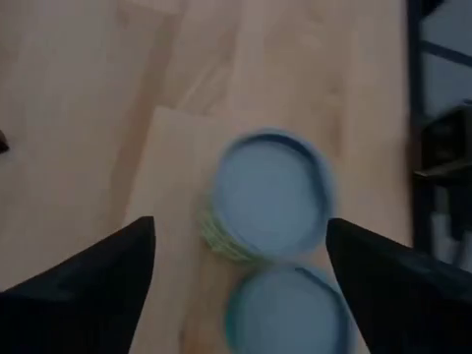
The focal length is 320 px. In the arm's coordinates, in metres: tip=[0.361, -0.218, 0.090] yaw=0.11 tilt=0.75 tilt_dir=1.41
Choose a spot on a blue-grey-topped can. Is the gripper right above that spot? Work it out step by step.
Blue-grey-topped can: at (267, 215)
Going straight down, the gripper lands at: (202, 263)
Error right in the picture ~ 0.021 m
Error up in the picture ~ 0.017 m
Picture right, in the arm's axes = (cos(yaw), sin(yaw)) = (cos(0.11), sin(0.11)) = (0.994, 0.110)
Picture up, in the arm's axes = (-sin(yaw), cos(yaw)) = (-0.110, 0.994)
Move = error right * picture right + error up * picture up = 0.021 * (0.994, 0.110) + 0.017 * (-0.110, 0.994) = (0.019, 0.019) m
Target = tip + move = (0.361, -0.218) + (0.019, 0.019) = (0.380, -0.199) m
Distance to move = sqrt(0.019**2 + 0.019**2) = 0.027 m
Lined up (within 0.02 m)? 0.027 >= 0.02, so no
